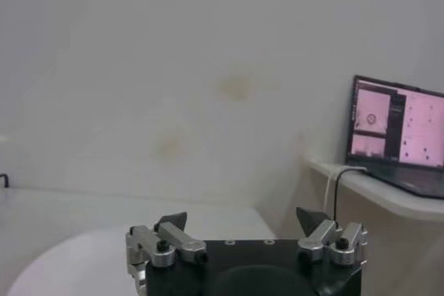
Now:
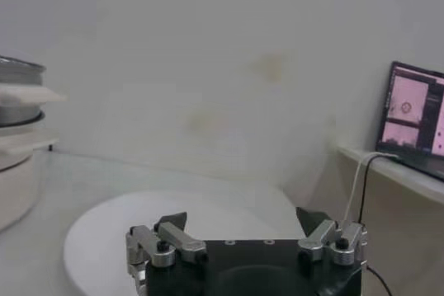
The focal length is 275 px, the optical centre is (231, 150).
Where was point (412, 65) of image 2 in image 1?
[373, 78]
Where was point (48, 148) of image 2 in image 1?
[3, 185]
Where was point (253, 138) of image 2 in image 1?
[224, 159]
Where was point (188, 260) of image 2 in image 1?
on the gripper
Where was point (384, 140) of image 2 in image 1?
[353, 152]
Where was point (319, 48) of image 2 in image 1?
[283, 66]
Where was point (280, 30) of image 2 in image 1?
[242, 50]
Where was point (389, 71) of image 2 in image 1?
[352, 85]
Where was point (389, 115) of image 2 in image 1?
[355, 128]
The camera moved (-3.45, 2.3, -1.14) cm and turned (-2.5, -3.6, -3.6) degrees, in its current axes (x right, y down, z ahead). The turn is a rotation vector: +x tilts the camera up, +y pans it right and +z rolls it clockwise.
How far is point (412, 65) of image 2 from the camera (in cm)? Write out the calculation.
Match in image 1: (373, 78)
Lens distortion: small
Corrected for the turn = (373, 78) rotated by (2.5, 3.6, 3.6) degrees = (402, 72)
Shift in x = 402 − 412 = -10 px
Pixels from centre = 402 − 231 = 171 px
Depth = (focal length × move right − pixels from centre × move ahead) / shift = (275 × (-3.45) − 171 × (-1.14)) / (-10) = (-948.75 − (-194.94)) / (-10) = -753.81 / (-10) = 75.4 cm
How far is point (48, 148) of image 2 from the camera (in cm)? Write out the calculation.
Match in image 1: (3, 185)
Lens distortion: small
Corrected for the turn = (3, 185) rotated by (2.5, 3.6, 3.6) degrees = (30, 158)
Shift in x = 30 − 48 = -18 px
Pixels from centre = 30 − 231 = -201 px
Depth = (focal length × move right − pixels from centre × move ahead) / shift = (275 × (-3.45) − (-201) × (-1.14)) / (-18) = (-948.75 − 229.14) / (-18) = -1177.89 / (-18) = 65.4 cm
